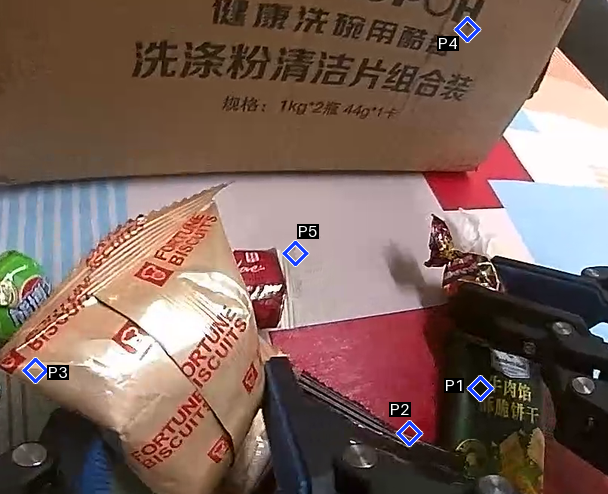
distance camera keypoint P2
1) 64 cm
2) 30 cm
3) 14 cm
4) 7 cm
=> 3) 14 cm
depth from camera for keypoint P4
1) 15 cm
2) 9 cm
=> 1) 15 cm
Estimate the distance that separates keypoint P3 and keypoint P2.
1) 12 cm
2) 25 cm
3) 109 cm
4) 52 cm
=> 1) 12 cm
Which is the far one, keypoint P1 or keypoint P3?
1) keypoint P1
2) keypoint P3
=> 1) keypoint P1
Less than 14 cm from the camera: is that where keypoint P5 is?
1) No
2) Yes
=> 1) No
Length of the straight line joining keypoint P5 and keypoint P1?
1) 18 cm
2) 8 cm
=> 2) 8 cm
